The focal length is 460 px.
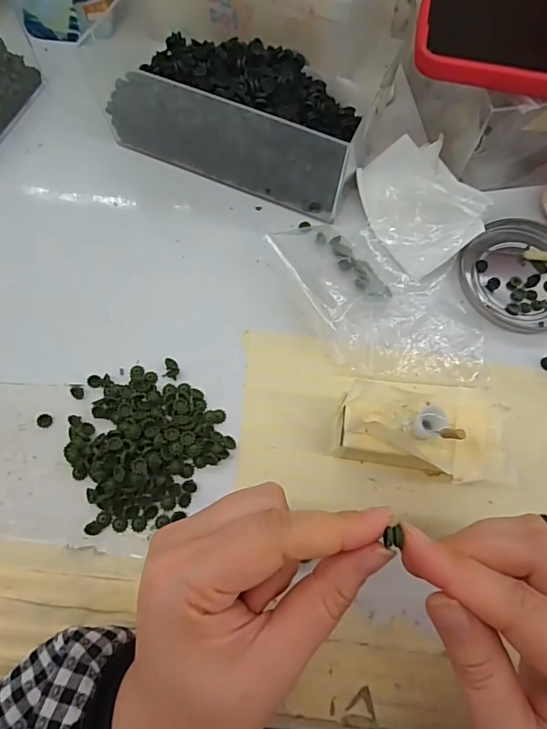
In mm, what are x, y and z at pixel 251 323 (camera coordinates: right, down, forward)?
(-14, -26, 285)

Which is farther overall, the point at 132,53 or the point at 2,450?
the point at 132,53

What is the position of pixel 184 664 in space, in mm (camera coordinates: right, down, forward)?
(-29, 99, 151)

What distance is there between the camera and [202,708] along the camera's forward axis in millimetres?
151

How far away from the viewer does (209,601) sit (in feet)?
0.498

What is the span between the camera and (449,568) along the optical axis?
0.158 metres

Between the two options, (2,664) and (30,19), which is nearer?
(2,664)

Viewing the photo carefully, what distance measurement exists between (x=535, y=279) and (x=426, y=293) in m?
0.075

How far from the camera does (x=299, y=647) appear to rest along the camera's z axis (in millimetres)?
159

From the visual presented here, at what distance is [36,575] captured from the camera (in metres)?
0.232

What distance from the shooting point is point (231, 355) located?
279mm

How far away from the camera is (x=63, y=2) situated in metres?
0.343

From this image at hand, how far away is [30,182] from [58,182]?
18 mm

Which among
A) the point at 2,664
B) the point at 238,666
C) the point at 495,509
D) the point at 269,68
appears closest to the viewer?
the point at 238,666

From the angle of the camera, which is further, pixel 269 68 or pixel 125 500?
pixel 269 68

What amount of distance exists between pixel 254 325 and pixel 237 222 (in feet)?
0.260

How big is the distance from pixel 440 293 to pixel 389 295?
0.032m

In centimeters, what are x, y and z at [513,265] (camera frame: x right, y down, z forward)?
(15.9, -6.6, 30.2)

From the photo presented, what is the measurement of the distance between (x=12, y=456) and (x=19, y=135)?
23.3 cm

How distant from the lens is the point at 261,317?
0.286 meters

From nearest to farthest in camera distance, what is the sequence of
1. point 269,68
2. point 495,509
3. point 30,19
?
point 495,509
point 269,68
point 30,19

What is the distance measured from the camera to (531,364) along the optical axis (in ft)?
0.912
